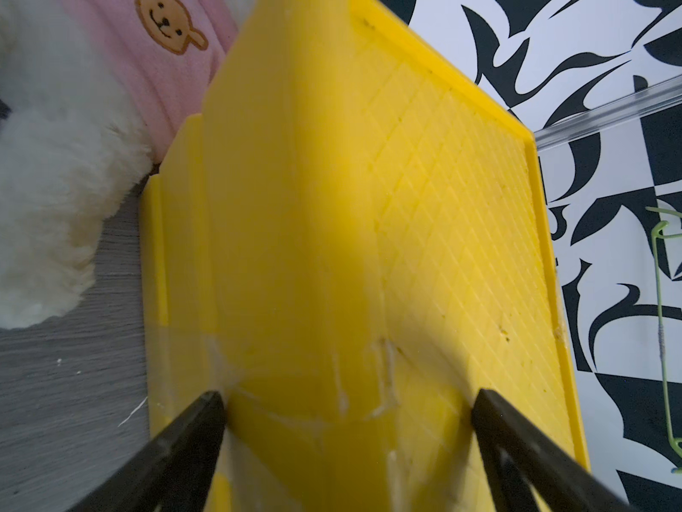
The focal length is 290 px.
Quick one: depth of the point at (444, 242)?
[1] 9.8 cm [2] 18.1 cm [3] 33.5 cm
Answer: 1
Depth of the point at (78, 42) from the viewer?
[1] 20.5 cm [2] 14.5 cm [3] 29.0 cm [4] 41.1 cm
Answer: 2
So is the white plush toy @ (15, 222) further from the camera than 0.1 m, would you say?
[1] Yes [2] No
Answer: 1
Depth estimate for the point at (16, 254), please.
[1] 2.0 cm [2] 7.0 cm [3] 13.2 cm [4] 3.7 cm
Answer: 3
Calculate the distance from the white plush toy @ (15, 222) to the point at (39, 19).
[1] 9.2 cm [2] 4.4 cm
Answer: 1
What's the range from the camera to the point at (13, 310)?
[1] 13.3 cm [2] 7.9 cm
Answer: 1
